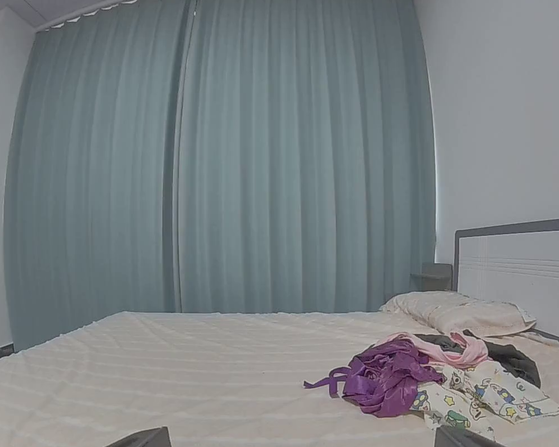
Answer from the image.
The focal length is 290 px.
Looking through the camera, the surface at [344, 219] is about 1830 mm away.
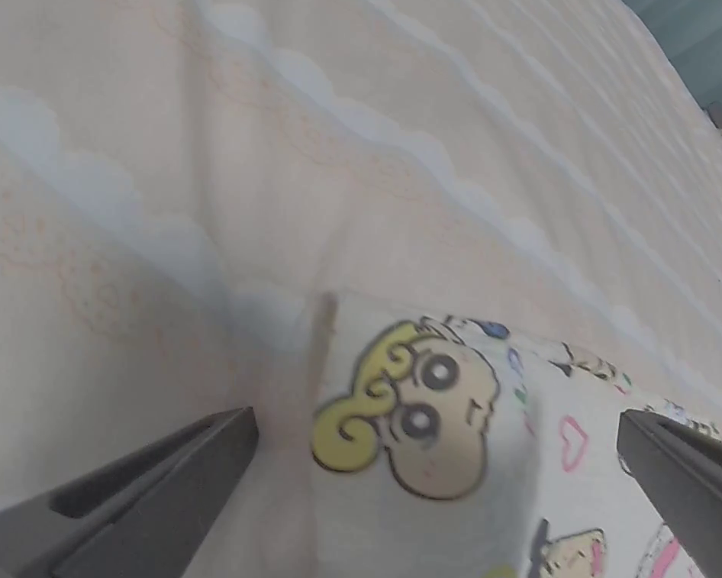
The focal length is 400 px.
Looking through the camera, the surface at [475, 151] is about 155 mm away.
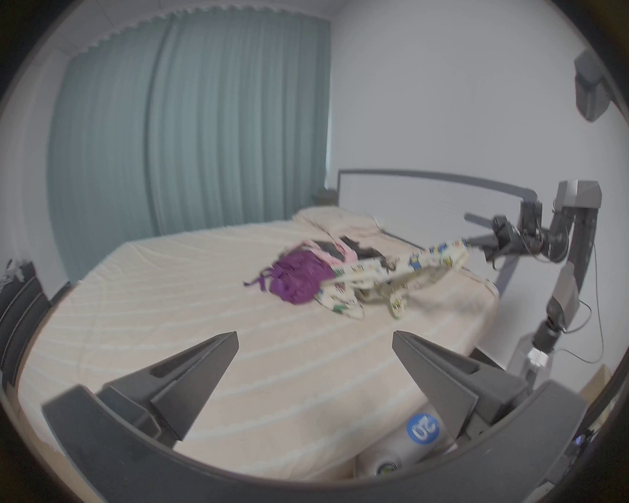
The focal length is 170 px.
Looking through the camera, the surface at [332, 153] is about 1622 mm away.
